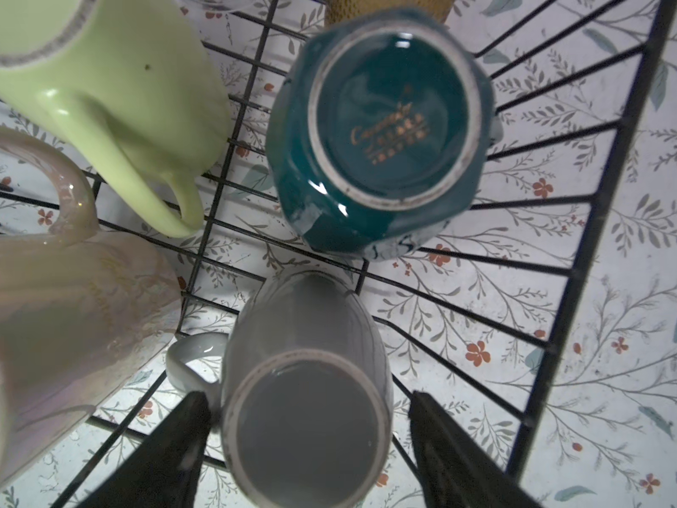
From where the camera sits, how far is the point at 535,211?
0.23m

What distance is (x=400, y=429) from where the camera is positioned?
0.741 ft

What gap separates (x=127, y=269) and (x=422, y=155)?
14.5 cm

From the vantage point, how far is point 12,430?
75mm

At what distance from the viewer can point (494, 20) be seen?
0.22 m

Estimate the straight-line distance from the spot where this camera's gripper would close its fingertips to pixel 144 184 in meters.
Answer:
0.10

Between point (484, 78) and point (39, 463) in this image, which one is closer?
point (484, 78)

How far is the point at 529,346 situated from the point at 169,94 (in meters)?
0.28

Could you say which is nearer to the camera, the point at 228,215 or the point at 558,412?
the point at 228,215

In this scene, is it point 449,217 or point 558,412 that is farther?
point 558,412

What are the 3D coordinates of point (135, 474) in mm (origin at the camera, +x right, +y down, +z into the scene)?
(-43, 44, 57)

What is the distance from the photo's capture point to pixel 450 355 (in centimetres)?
22.8

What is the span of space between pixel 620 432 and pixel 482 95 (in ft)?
0.96

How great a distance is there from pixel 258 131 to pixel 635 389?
13.46 inches

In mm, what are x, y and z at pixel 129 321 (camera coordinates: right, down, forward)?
(-101, 30, 127)

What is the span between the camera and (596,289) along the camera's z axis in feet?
0.78

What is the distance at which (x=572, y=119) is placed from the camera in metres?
0.23

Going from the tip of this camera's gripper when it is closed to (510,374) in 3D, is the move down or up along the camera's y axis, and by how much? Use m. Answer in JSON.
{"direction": "down", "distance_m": 0.038}

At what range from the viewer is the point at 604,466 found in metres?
0.24

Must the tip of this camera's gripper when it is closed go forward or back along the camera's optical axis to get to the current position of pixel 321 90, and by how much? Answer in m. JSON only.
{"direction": "back", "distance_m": 0.020}

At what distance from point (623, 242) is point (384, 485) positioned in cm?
25.2

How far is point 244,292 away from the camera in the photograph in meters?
0.21

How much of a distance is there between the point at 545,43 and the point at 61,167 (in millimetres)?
327

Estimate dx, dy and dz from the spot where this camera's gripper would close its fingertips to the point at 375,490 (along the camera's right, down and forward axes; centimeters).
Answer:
(3.8, 12.1, 13.0)

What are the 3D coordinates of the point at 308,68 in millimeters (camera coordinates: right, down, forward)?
(-8, -47, 75)
